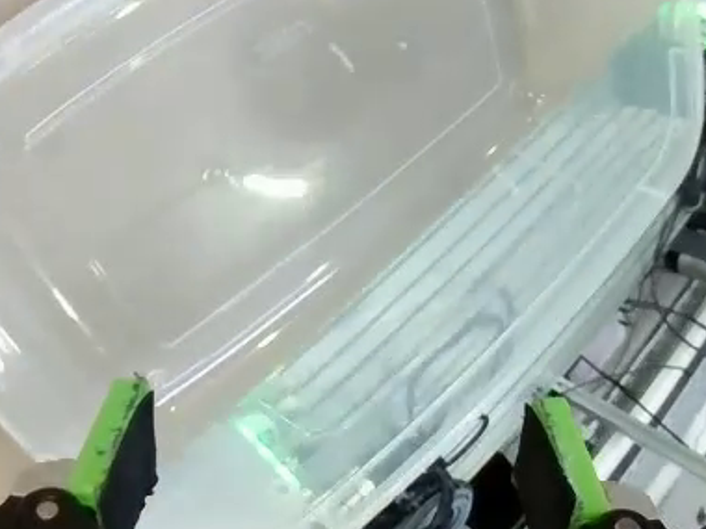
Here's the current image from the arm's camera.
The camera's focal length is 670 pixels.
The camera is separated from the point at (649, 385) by 84 cm.
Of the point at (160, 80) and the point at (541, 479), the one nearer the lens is the point at (541, 479).
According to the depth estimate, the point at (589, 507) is 11 cm from the camera.
